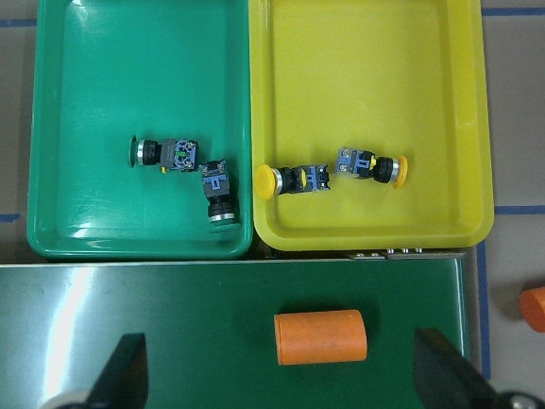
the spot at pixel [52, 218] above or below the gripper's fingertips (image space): above
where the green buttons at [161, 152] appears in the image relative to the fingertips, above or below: above
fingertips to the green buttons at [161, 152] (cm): 11 left, 5 up, 34 forward
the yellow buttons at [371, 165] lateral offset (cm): 12 right
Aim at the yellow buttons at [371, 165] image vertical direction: up
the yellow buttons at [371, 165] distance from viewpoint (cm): 48
